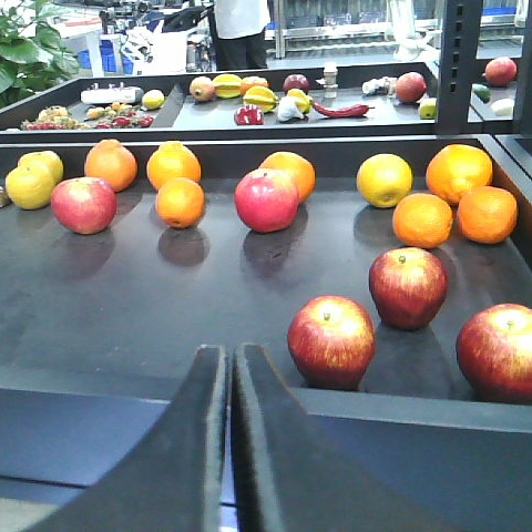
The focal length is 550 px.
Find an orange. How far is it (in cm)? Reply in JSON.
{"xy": [488, 210], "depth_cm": 69.7}
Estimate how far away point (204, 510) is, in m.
0.062
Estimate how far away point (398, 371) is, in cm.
50.9
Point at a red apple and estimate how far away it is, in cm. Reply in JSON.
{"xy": [330, 333], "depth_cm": 45.2}
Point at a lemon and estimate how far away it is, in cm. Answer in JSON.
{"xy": [385, 176], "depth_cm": 82.3}
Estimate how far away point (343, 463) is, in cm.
7.5
